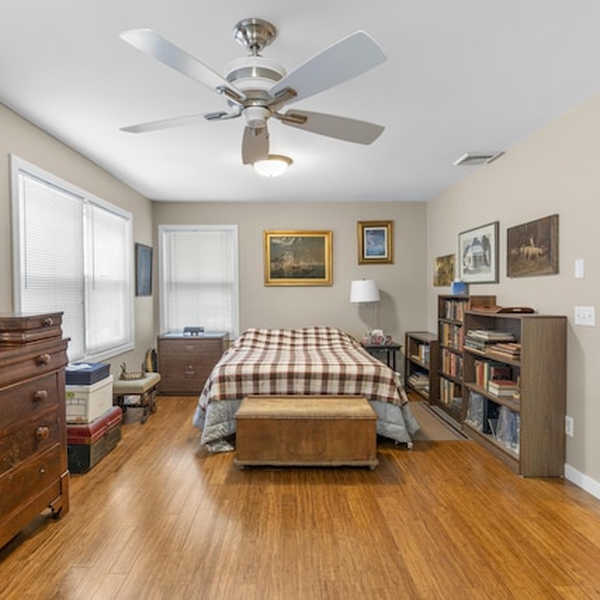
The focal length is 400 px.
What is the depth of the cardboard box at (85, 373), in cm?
293.6
